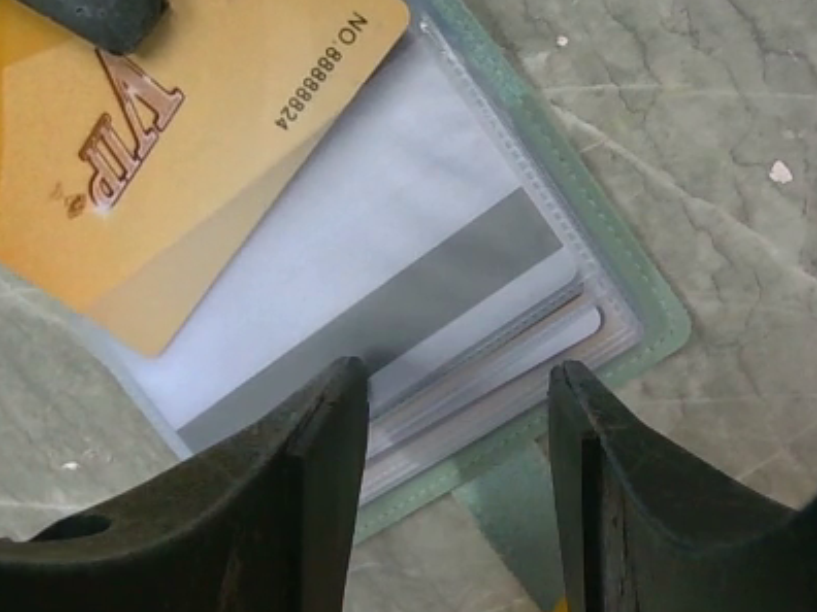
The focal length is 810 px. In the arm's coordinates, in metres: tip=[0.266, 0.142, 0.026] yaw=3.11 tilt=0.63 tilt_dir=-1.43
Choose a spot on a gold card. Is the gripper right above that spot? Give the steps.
Gold card: pixel (112, 176)
Going straight down, the gripper lands at: (472, 361)
Gap right in the picture ≈ -0.063 m
Gap up in the picture ≈ 0.035 m
Picture right, in the arm's axes = (cos(yaw), sin(yaw)) = (cos(3.11), sin(3.11)) = (-1.000, 0.032)
Picture up, in the arm's axes = (-sin(yaw), cos(yaw)) = (-0.032, -1.000)
Move = gap right * picture right + gap up * picture up = -0.063 * (-1.000, 0.032) + 0.035 * (-0.032, -1.000) = (0.062, -0.037) m
Goal = tip + move = (0.266, 0.142) + (0.062, -0.037) = (0.328, 0.105) m
Length of the move = sqrt(0.062^2 + (-0.037)^2) = 0.072 m
Lined up (within 0.02 m)? 0.072 >= 0.02, so no
